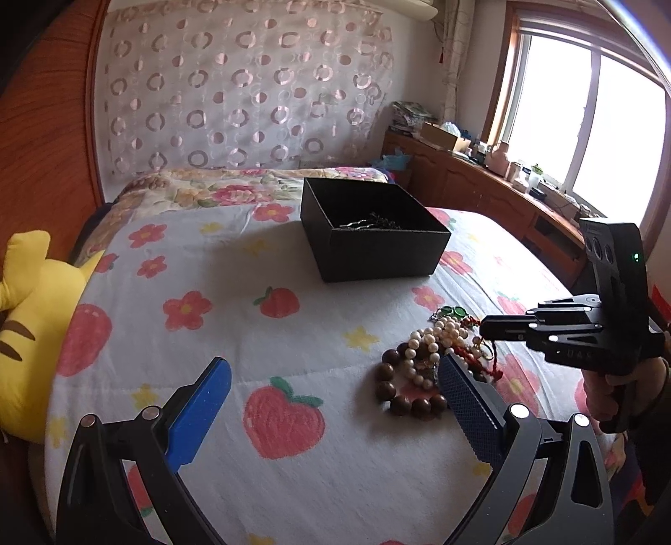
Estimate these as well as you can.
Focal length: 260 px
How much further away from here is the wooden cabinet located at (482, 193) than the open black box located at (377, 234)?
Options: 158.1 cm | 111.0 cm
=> 111.0 cm
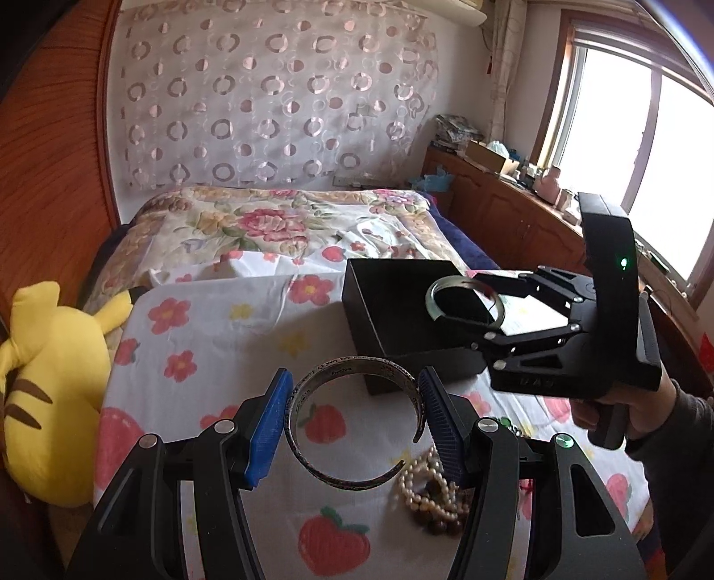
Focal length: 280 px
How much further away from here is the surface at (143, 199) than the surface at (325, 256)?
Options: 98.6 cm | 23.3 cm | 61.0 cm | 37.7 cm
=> 61.0 cm
